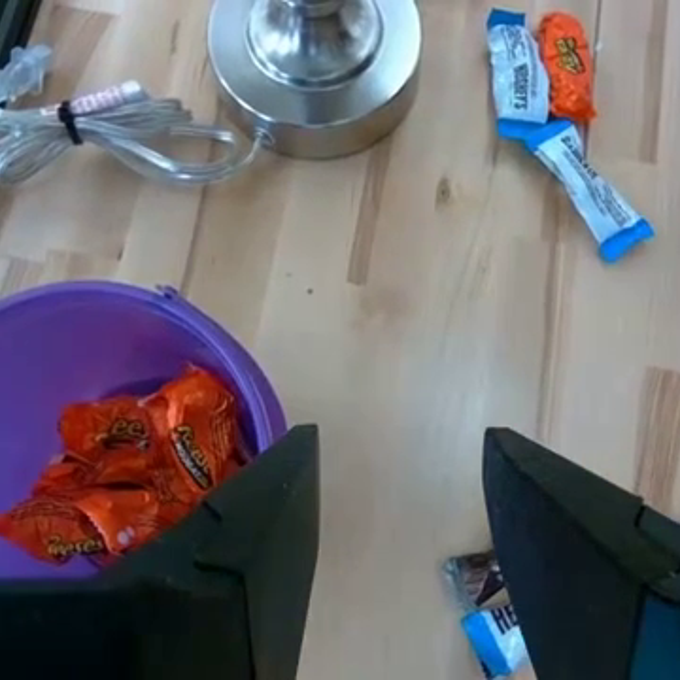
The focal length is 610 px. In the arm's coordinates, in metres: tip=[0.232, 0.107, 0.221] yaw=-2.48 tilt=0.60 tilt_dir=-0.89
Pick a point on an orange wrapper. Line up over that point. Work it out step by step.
Orange wrapper: pixel (560, 31)
Going straight down, the gripper lands at: (377, 487)
Offset right in the image ≈ 0.117 m
Offset up in the image ≈ 0.275 m
Image right, in the arm's axes = (cos(yaw), sin(yaw)) = (cos(-2.48), sin(-2.48)) = (-0.789, -0.614)
Image up, in the arm's axes = (-sin(yaw), cos(yaw)) = (0.614, -0.789)
Move = offset right × image right + offset up × image up = 0.117 × (-0.789, -0.614) + 0.275 × (0.614, -0.789) = (0.077, -0.289) m
Goal = tip + move = (0.232, 0.107) + (0.077, -0.289) = (0.309, -0.182) m
Length of the move = √(0.077² + (-0.289)²) = 0.299 m
Lined up already (within 0.02 m)? 0.299 ≥ 0.02, so no
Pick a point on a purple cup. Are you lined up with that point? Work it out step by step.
Purple cup: pixel (82, 340)
Going straight down, the gripper lands at: (377, 487)
Offset right in the image ≈ -0.132 m
Offset up in the image ≈ 0.061 m
Image right, in the arm's axes = (cos(yaw), sin(yaw)) = (cos(-2.48), sin(-2.48)) = (-0.789, -0.614)
Image up, in the arm's axes = (-sin(yaw), cos(yaw)) = (0.614, -0.789)
Move = offset right × image right + offset up × image up = -0.132 × (-0.789, -0.614) + 0.061 × (0.614, -0.789) = (0.142, 0.033) m
Goal = tip + move = (0.232, 0.107) + (0.142, 0.033) = (0.374, 0.140) m
Length of the move = √(0.142² + 0.033²) = 0.146 m
Lined up (within 0.02 m)? 0.146 ≥ 0.02, so no
